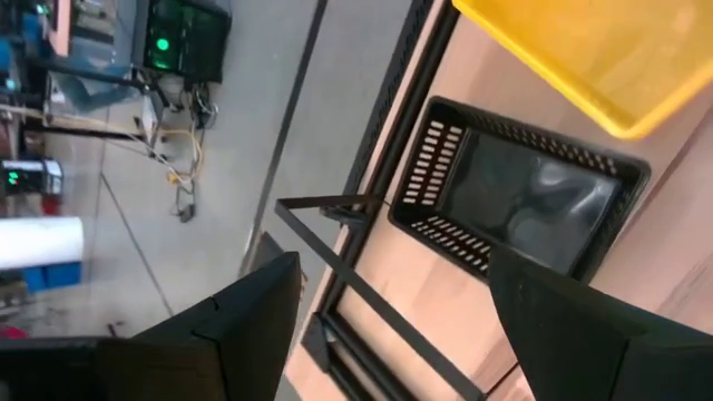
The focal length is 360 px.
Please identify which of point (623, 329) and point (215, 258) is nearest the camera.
point (623, 329)

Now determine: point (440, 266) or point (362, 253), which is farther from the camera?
point (362, 253)

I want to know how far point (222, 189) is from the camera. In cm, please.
258

